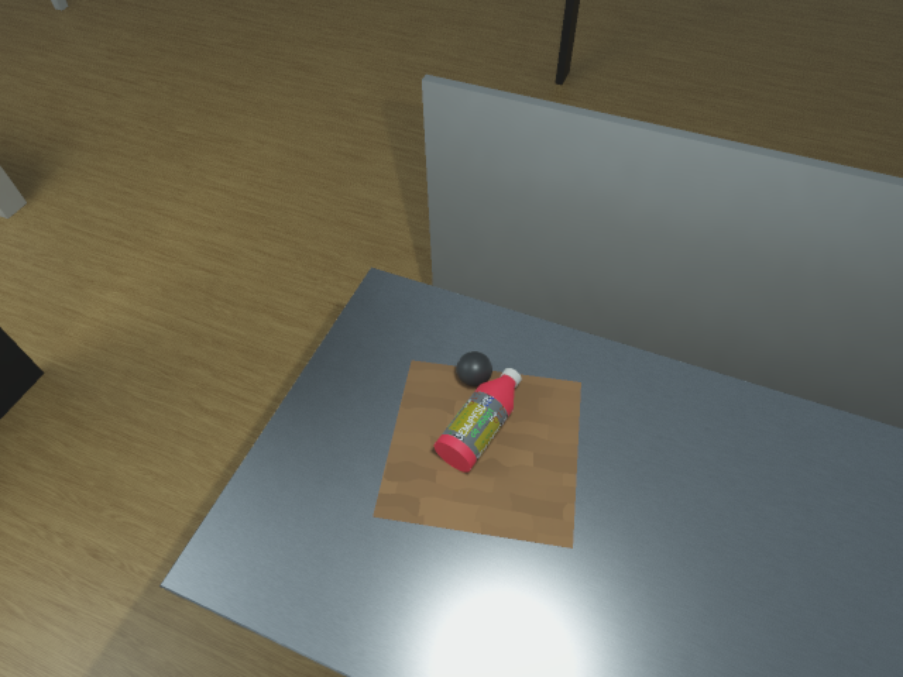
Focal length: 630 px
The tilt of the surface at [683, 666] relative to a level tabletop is 0 degrees.
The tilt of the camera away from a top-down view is 37 degrees.
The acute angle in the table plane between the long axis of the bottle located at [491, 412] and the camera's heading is 35 degrees.
